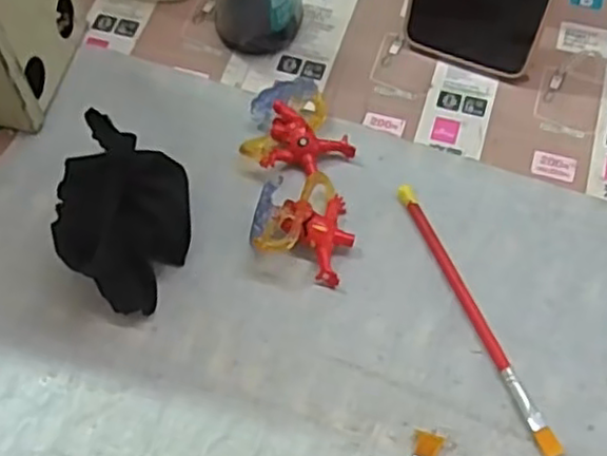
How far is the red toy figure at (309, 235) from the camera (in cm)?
36.1
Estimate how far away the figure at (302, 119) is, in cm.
38.6
